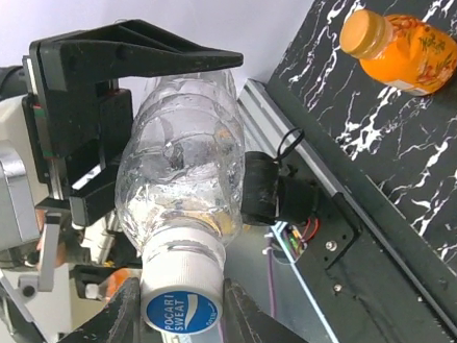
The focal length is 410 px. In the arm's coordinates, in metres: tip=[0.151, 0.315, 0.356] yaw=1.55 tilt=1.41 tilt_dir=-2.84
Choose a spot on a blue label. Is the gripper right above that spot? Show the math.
Blue label: at (186, 313)
Spot straight below the gripper: right of the image
Offset right in the image ≈ 0.008 m (as if seen from straight overhead; perspective puts the point's pixel left of the landing spot)
Offset up in the image ≈ -0.012 m
Image right, in the arm's axes = (cos(yaw), sin(yaw)) = (cos(1.55), sin(1.55)) = (0.021, 1.000)
Image up, in the arm's axes = (-sin(yaw), cos(yaw)) = (-1.000, 0.021)
Move = offset right * image right + offset up * image up = 0.008 * (0.021, 1.000) + (-0.012) * (-1.000, 0.021) = (0.012, 0.008) m
New position = tip + move = (0.151, 0.315) + (0.012, 0.008) = (0.163, 0.323) m
Length of the move = sqrt(0.012^2 + 0.008^2) = 0.014 m
Lined up (within 0.02 m)? 0.014 < 0.02, so yes
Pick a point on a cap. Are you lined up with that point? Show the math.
Cap: at (183, 259)
Spot straight below the gripper: right of the image
Offset right in the image ≈ 0.012 m (as if seen from straight overhead; perspective puts the point's pixel left of the landing spot)
Offset up in the image ≈ 0.005 m
Image right, in the arm's axes = (cos(yaw), sin(yaw)) = (cos(1.55), sin(1.55)) = (0.021, 1.000)
Image up, in the arm's axes = (-sin(yaw), cos(yaw)) = (-1.000, 0.021)
Move = offset right * image right + offset up * image up = 0.012 * (0.021, 1.000) + 0.005 * (-1.000, 0.021) = (-0.005, 0.012) m
New position = tip + move = (0.151, 0.315) + (-0.005, 0.012) = (0.146, 0.327) m
Length of the move = sqrt((-0.005)^2 + 0.012^2) = 0.013 m
Lined up (within 0.02 m)? 0.013 < 0.02, so yes
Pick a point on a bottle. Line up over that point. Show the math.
Bottle: at (401, 50)
Spot straight below the gripper: right of the image
Offset right in the image ≈ -0.050 m
Offset up in the image ≈ 0.258 m
Image right, in the arm's axes = (cos(yaw), sin(yaw)) = (cos(1.55), sin(1.55)) = (0.021, 1.000)
Image up, in the arm's axes = (-sin(yaw), cos(yaw)) = (-1.000, 0.021)
Move = offset right * image right + offset up * image up = -0.050 * (0.021, 1.000) + 0.258 * (-1.000, 0.021) = (-0.259, -0.045) m
New position = tip + move = (0.151, 0.315) + (-0.259, -0.045) = (-0.108, 0.270) m
Length of the move = sqrt((-0.259)^2 + (-0.045)^2) = 0.263 m
Lined up before the move (within 0.02 m)? 0.263 >= 0.02, so no
